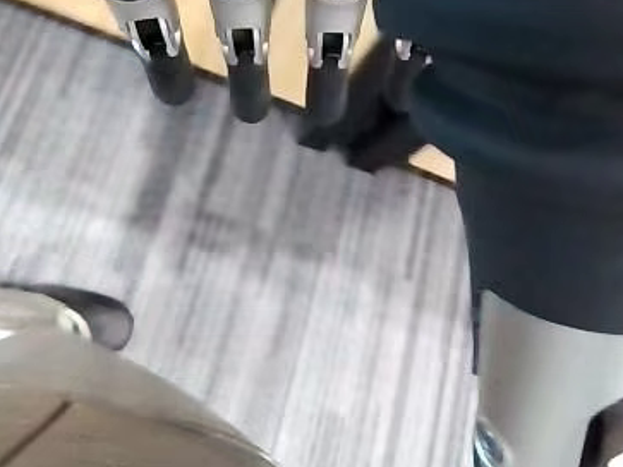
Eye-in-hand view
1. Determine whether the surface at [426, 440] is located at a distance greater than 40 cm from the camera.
Yes.
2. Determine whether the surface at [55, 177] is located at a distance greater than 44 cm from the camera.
Yes.
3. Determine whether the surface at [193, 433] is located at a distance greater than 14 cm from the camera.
Yes.
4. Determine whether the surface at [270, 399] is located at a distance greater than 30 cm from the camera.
Yes.
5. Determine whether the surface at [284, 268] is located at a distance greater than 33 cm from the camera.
Yes.
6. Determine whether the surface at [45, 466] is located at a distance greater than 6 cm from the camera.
Yes.
